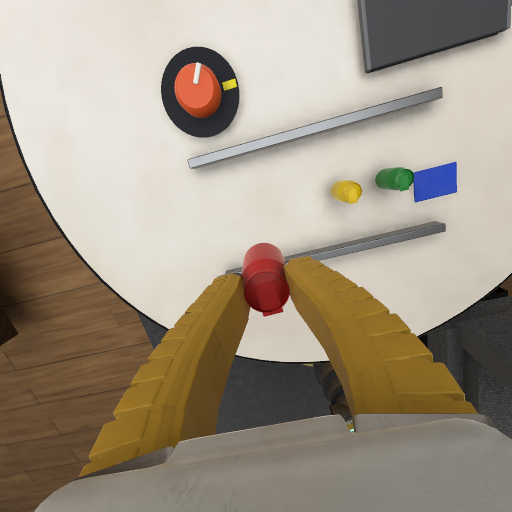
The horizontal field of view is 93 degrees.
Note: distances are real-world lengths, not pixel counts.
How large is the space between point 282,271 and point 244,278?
26 mm

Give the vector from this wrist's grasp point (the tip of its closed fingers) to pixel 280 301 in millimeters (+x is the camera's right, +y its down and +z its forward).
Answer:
(9, 10, -5)

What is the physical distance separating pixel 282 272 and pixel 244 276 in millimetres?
26

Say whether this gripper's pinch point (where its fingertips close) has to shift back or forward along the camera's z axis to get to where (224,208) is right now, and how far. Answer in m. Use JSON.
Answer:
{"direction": "forward", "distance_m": 0.300}

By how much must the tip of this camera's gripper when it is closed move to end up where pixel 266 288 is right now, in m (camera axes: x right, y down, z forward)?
(0.000, 0.001, -0.008)

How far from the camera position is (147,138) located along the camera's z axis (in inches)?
17.00

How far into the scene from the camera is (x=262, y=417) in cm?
157.9

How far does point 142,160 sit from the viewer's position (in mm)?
443

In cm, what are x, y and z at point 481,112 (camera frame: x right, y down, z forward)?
(37.9, -24.1, 41.0)

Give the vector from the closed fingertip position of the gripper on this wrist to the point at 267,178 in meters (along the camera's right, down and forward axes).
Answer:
(0.014, -0.164, 0.282)

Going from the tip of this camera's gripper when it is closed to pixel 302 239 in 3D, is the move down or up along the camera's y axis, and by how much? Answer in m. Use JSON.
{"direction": "up", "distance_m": 0.053}

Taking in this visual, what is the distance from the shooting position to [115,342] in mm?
1432

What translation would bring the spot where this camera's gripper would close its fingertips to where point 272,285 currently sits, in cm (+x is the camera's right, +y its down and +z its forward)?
(0.4, -0.2, -0.9)

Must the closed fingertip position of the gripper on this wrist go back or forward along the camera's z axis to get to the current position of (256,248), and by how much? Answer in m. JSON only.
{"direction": "forward", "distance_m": 0.029}

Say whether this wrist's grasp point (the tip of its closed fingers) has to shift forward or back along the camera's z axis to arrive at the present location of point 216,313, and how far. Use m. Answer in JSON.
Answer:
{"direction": "back", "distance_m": 0.046}

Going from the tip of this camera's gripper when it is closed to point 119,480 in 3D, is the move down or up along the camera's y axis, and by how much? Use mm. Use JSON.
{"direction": "down", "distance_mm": 20}

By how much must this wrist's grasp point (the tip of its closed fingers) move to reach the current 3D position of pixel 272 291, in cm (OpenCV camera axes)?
(0.4, 0.3, -0.8)

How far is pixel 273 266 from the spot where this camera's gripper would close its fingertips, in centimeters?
1.6

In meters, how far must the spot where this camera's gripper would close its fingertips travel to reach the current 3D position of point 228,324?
0.049

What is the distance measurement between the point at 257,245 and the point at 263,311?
6.2 centimetres
